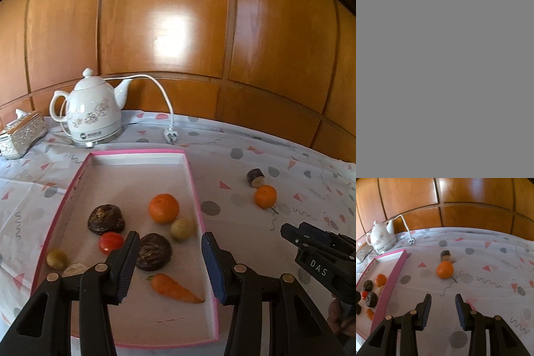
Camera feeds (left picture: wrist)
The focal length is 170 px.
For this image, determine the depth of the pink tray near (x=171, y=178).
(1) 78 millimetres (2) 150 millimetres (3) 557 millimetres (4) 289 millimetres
(4)

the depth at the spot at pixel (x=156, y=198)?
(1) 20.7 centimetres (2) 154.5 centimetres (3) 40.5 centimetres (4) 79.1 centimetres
(1)

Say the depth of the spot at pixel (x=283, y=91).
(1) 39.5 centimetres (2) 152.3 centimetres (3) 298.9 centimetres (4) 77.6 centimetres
(1)

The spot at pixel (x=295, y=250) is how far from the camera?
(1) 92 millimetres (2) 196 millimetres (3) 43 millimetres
(2)

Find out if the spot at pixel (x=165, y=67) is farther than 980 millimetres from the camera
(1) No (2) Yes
(1)

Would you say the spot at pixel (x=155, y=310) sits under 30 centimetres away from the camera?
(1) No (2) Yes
(2)

